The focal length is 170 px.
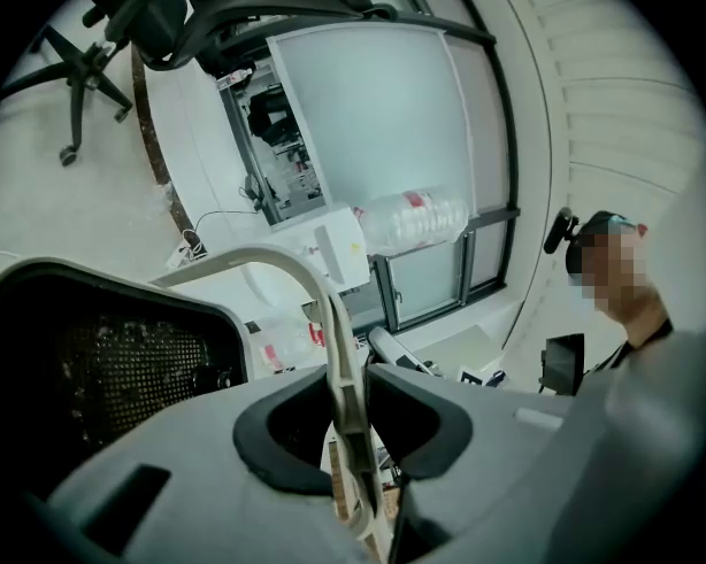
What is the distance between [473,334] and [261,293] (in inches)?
71.68

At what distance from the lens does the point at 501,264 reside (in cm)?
174.1

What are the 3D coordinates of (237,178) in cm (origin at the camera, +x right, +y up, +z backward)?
(-59.3, 53.4, -71.6)

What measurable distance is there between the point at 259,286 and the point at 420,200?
2.257 ft

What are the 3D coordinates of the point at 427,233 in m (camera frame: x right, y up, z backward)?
(0.302, 0.197, -0.664)

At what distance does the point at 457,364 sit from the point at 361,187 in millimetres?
1613

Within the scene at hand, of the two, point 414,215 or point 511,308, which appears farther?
point 511,308

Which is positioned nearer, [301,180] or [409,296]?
[301,180]

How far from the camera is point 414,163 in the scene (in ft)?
3.452

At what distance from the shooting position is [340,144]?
3.031 ft

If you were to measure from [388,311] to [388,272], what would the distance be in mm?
427

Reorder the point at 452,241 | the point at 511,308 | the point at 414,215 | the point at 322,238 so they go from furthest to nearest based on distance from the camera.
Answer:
1. the point at 511,308
2. the point at 452,241
3. the point at 414,215
4. the point at 322,238

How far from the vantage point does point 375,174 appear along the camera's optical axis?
105.7 centimetres

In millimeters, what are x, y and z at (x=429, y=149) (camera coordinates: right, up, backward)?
(550, 946, -1010)

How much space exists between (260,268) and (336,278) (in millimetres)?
281

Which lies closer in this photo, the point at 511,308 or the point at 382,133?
the point at 382,133

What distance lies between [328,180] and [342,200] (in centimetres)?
15.9

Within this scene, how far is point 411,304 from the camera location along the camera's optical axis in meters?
1.713

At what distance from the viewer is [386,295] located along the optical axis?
4.900 feet

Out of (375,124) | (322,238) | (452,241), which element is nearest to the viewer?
(322,238)

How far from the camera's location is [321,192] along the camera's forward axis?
1067 mm

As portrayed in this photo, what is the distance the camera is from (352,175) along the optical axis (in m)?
1.039

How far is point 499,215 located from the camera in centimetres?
129.6
